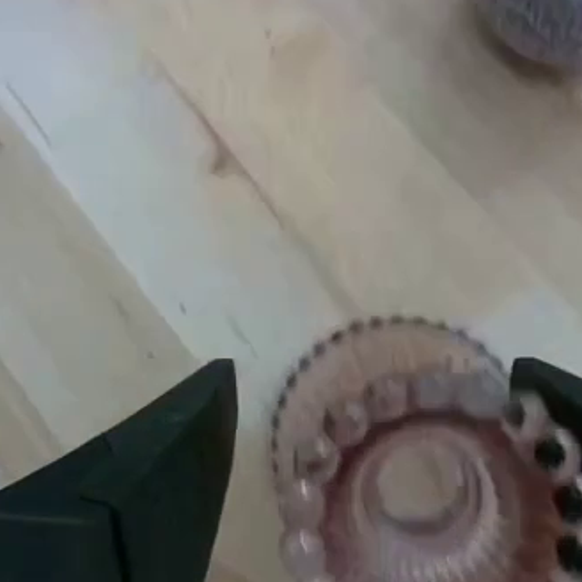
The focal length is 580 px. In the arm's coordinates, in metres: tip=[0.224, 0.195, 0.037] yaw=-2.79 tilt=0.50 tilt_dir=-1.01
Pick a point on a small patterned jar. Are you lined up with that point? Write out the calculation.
Small patterned jar: at (574, 20)
Going straight down, the gripper lands at: (393, 385)
Gap right in the image ≈ 0.045 m
Gap up in the image ≈ 0.089 m
Image right, in the arm's axes = (cos(yaw), sin(yaw)) = (cos(-2.79), sin(-2.79)) = (-0.939, -0.344)
Image up, in the arm's axes = (-sin(yaw), cos(yaw)) = (0.344, -0.939)
Move = gap right × image right + gap up × image up = 0.045 × (-0.939, -0.344) + 0.089 × (0.344, -0.939) = (-0.012, -0.099) m
Target = tip + move = (0.224, 0.195) + (-0.012, -0.099) = (0.212, 0.096) m
Length of the move = √((-0.012)² + (-0.099)²) = 0.100 m
Lined up (within 0.02 m)? 0.100 ≥ 0.02, so no
